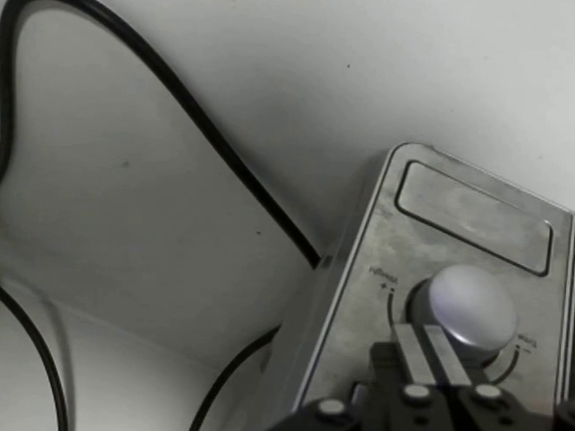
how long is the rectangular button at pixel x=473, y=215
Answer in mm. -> roughly 60 mm
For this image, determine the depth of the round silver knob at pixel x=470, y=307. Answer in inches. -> roughly 7.1 in
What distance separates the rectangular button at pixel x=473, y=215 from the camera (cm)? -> roughly 21.6 cm
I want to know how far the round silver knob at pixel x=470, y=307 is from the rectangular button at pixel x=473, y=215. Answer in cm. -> roughly 5.0 cm
